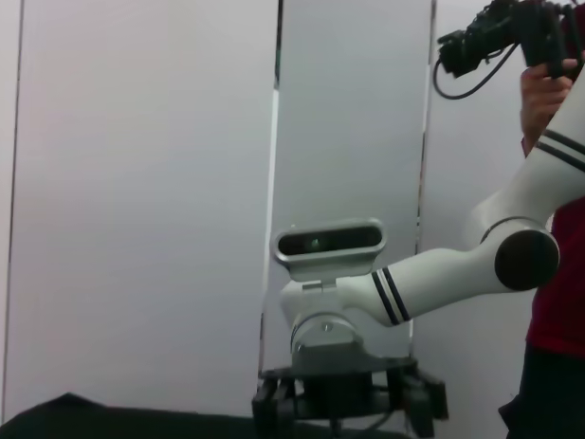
Which is at less depth: point (511, 375) or point (249, 25)? -> point (249, 25)
checking depth order, point (494, 104) or point (15, 390) nearer the camera? -> point (15, 390)
depth from camera for point (217, 240) -> about 924 mm
I want to know how far point (3, 271) is from the camera. -> about 892 mm
So how far away from us is point (26, 142) in this picture? -> about 904 mm
Distance between point (15, 390) and point (494, 104) please -> about 1254 mm
